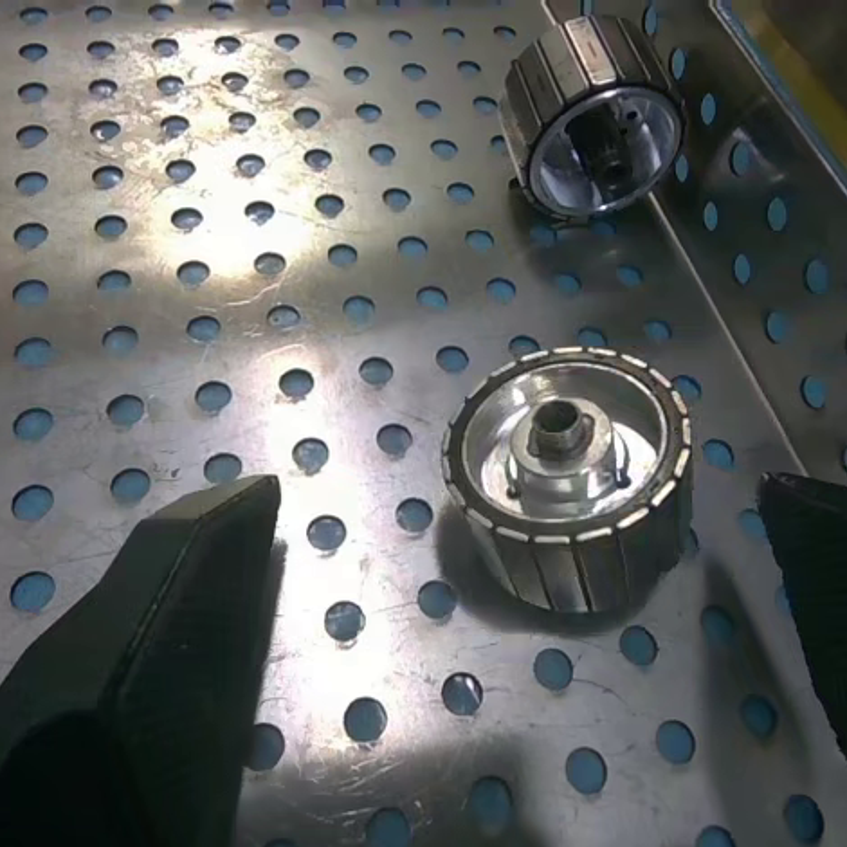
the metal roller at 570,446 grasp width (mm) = 33
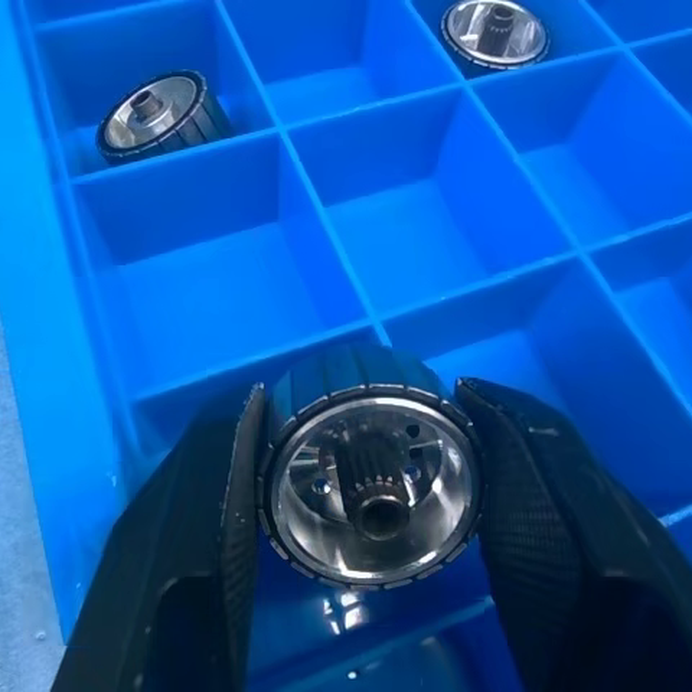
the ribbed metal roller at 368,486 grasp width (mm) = 32
